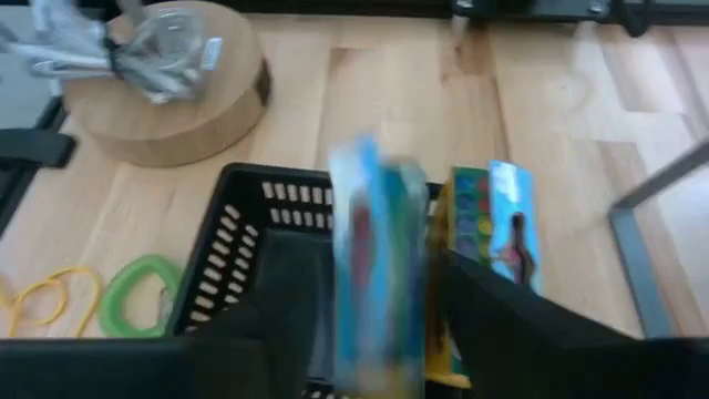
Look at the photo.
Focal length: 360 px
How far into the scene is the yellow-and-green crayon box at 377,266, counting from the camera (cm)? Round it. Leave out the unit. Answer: 10
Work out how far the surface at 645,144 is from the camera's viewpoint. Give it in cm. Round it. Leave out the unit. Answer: 26
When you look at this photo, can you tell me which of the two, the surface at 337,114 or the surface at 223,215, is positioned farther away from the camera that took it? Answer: surface at 337,114
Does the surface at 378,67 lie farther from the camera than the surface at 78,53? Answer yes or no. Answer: Yes.
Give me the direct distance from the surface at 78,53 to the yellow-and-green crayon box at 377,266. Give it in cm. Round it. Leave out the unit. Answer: 24
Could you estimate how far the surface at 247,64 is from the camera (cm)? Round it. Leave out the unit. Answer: 25
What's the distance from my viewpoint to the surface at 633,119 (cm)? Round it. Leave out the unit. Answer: 27
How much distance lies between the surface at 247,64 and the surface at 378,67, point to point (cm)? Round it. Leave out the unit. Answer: 11
